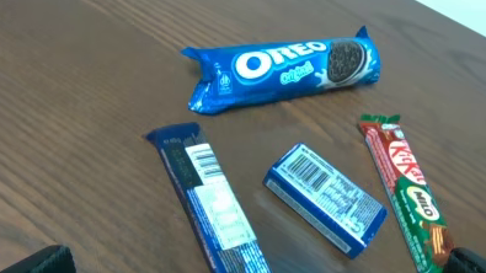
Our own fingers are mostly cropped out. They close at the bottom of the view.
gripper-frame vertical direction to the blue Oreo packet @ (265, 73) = down
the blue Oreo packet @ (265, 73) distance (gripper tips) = 21.9 cm
